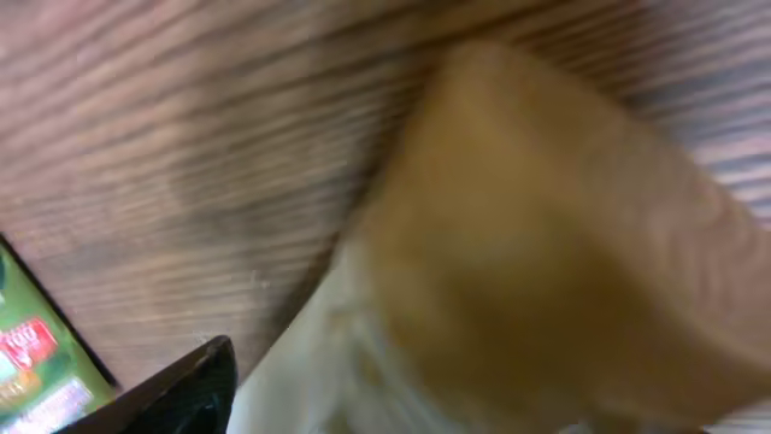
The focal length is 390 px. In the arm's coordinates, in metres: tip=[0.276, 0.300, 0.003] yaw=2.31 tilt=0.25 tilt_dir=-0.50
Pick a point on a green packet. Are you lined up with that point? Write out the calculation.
Green packet: at (57, 387)
Spot straight below the gripper: (383, 350)
Error right in the picture: about -0.124 m
Error up in the picture: about -0.048 m
Picture right, in the arm's axes = (cos(yaw), sin(yaw)) = (cos(2.31), sin(2.31)) = (-0.674, 0.739)
Picture up, in the arm's axes = (-sin(yaw), cos(yaw)) = (-0.739, -0.674)
Move = error right * picture right + error up * picture up = -0.124 * (-0.674, 0.739) + (-0.048) * (-0.739, -0.674) = (0.119, -0.059) m
New position = tip + move = (0.276, 0.300) + (0.119, -0.059) = (0.395, 0.241) m
Length of the move = sqrt(0.119^2 + (-0.059)^2) = 0.133 m
Lined up (within 0.02 m)? 0.133 >= 0.02, so no
